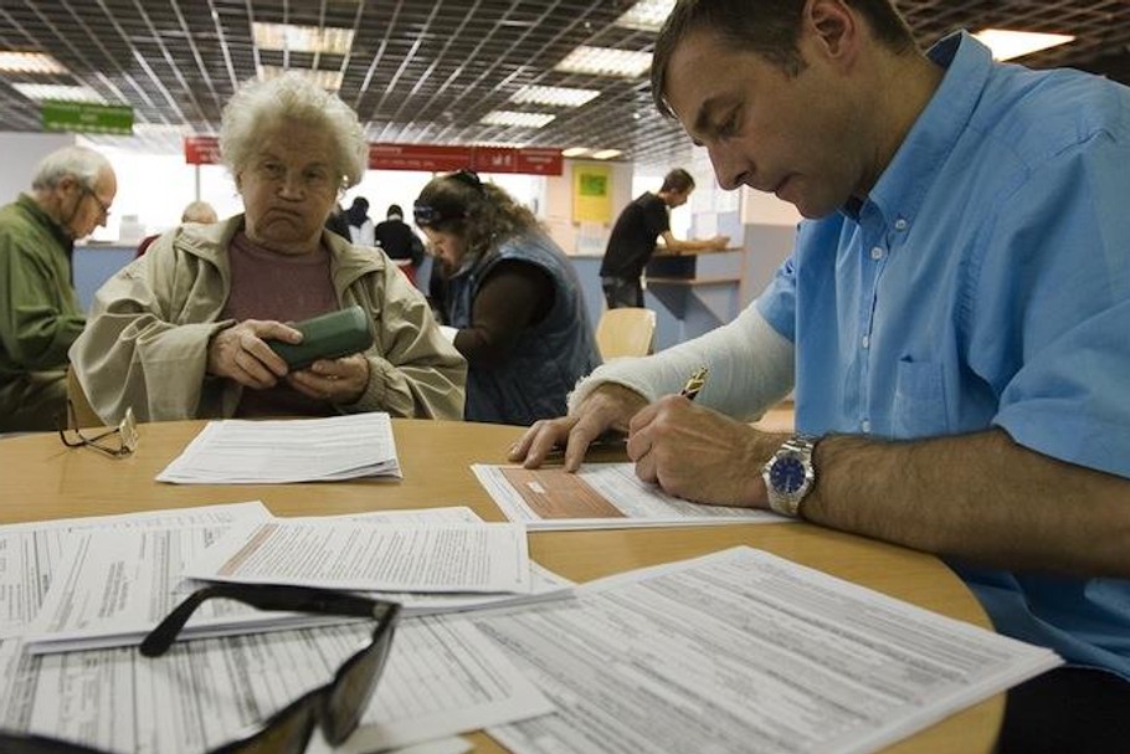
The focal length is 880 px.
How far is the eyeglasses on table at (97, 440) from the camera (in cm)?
121.3
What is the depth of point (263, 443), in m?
1.15
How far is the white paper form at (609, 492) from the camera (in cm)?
95.7
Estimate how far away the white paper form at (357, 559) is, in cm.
72.1
